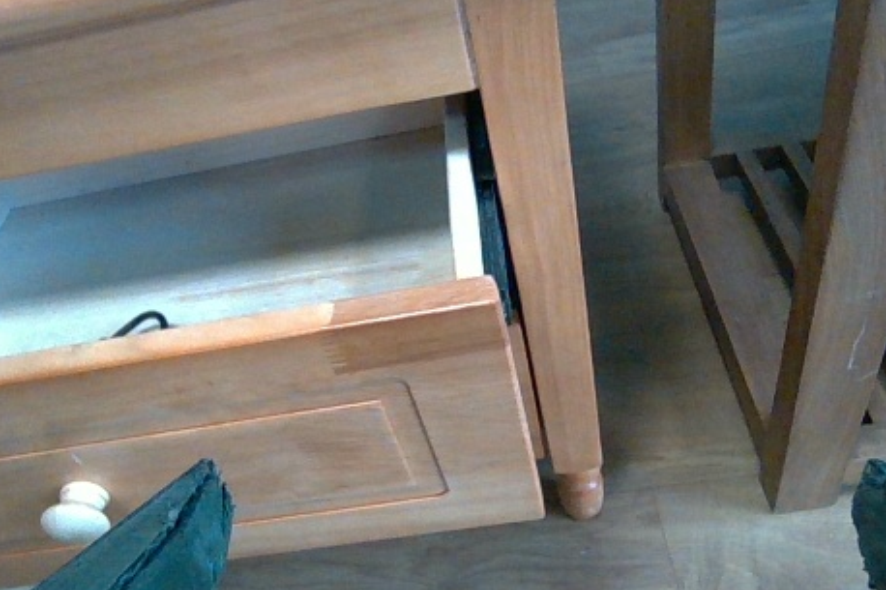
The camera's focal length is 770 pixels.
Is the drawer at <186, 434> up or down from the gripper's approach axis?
down
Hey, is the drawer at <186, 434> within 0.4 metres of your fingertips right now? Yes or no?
yes
